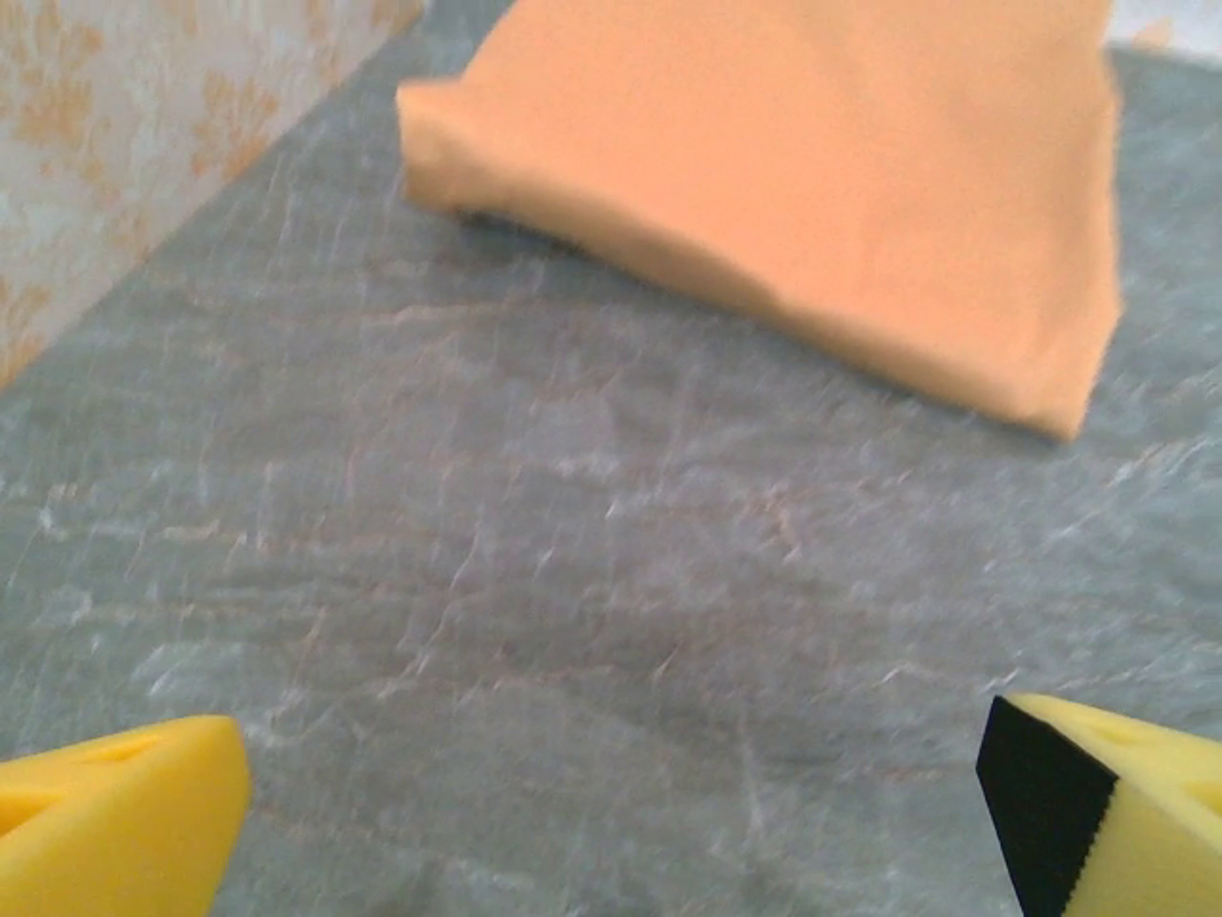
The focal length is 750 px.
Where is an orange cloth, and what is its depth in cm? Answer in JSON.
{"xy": [875, 176], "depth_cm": 23.5}
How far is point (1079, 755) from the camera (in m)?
0.08
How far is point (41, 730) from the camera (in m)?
0.17
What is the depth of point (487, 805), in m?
0.16
